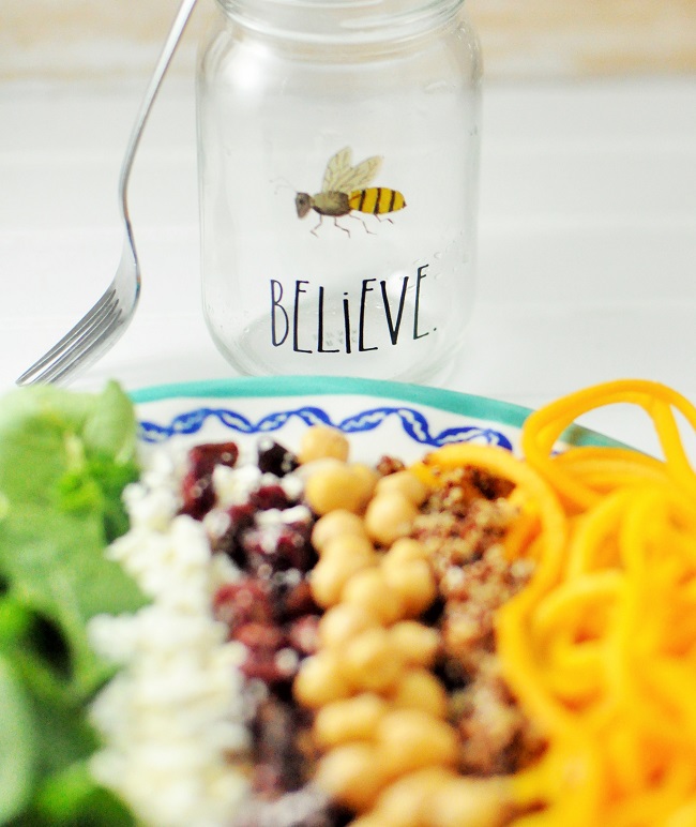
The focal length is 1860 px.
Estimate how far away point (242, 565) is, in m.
0.28
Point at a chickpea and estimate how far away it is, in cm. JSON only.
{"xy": [414, 741], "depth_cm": 25.6}
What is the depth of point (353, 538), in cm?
28.7
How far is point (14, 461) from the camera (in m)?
0.30
